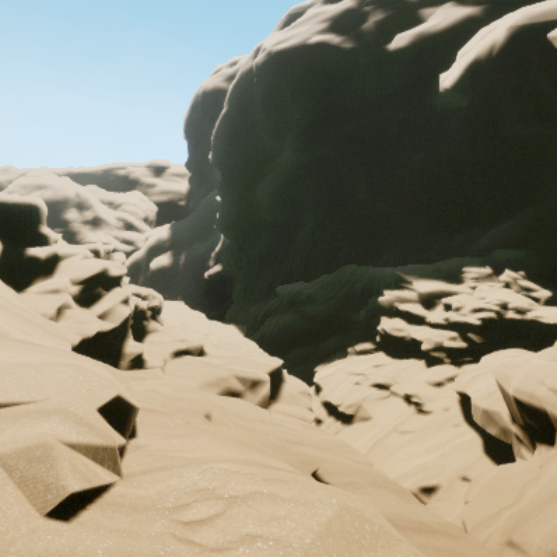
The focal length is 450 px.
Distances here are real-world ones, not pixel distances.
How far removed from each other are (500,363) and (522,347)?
2216 mm

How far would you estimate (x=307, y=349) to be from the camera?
25.2 metres

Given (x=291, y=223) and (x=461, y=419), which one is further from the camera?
(x=291, y=223)

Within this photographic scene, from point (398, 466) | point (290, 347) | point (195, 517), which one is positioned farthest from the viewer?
point (290, 347)

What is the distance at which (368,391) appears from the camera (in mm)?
17475

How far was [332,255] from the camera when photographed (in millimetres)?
36448

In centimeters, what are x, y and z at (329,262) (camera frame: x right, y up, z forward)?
(412, 134, 3617)

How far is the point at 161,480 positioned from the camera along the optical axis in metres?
2.58

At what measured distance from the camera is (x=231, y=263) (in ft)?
181

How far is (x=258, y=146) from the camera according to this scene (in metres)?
48.9

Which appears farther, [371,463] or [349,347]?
[349,347]

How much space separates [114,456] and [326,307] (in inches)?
996

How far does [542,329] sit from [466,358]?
312cm

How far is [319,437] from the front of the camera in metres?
9.02

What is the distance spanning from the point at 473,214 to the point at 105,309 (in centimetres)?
2345

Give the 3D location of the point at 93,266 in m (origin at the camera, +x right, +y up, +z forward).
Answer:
(-3.82, 0.26, 9.16)

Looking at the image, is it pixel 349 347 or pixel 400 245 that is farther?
pixel 400 245

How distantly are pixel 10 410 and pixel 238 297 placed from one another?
47463mm

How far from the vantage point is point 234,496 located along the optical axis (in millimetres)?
2421

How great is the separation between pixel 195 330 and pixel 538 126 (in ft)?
62.8

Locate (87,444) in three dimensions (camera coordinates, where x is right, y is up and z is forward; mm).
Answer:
(-1026, -888, 2409)

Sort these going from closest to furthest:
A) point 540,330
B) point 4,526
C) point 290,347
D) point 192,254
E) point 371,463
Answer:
point 4,526 < point 371,463 < point 540,330 < point 290,347 < point 192,254

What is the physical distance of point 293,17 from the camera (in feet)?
157
